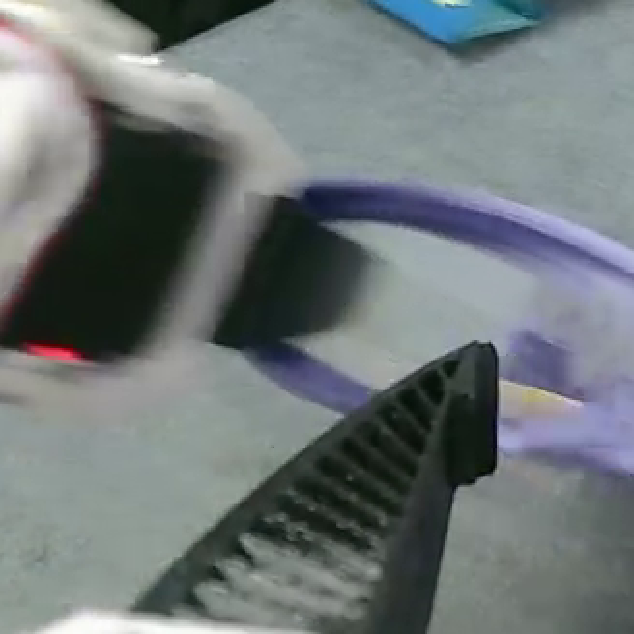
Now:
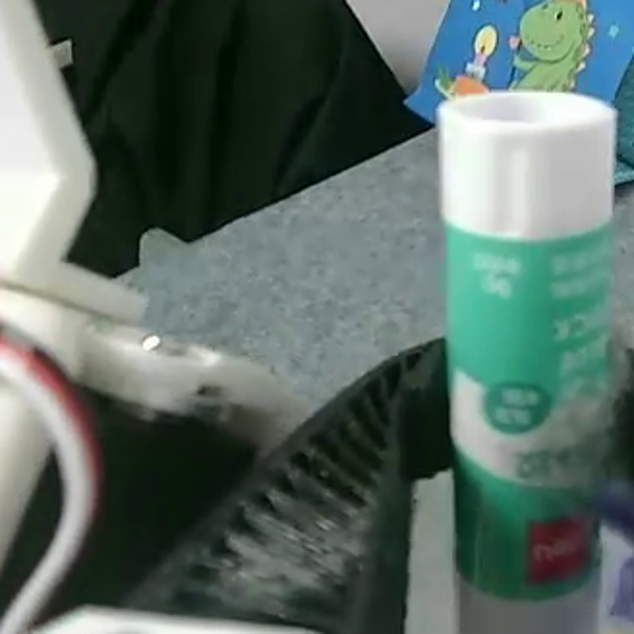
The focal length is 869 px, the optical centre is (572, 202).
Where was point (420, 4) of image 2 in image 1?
out of view
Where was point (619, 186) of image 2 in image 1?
[510, 33]
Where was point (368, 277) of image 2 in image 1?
[269, 115]
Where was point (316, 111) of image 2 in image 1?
out of view
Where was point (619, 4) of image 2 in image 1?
out of view
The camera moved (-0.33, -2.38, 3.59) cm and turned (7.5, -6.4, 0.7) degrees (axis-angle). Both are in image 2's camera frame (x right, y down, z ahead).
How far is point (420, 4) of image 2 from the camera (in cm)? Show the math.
In image 1: out of view, so can't triangulate
Estimated depth ≈ 84.5 cm
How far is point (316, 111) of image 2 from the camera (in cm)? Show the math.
In image 1: out of view, so can't triangulate
Estimated depth ≈ 72.0 cm
